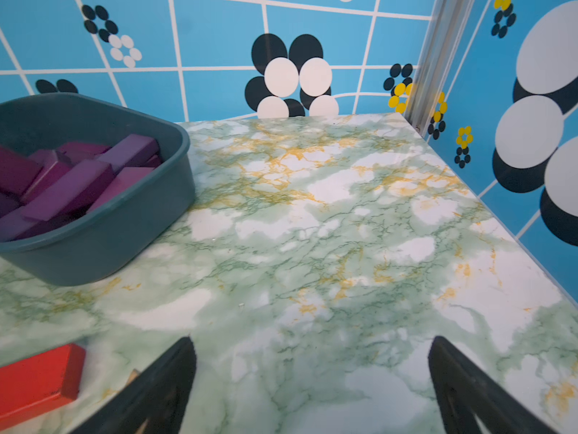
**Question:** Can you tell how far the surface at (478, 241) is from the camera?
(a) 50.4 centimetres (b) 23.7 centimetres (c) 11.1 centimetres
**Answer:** b

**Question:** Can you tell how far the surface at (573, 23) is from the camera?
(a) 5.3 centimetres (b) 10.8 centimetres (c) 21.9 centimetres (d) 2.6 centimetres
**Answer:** c

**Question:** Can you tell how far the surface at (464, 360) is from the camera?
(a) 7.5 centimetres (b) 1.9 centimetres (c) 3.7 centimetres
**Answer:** a

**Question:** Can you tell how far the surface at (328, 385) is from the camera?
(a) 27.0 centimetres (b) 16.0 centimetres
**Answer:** b

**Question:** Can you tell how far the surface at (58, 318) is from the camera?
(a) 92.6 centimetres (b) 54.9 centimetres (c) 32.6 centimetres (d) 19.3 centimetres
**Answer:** d

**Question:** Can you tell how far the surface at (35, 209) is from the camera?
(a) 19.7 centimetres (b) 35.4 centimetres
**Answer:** a

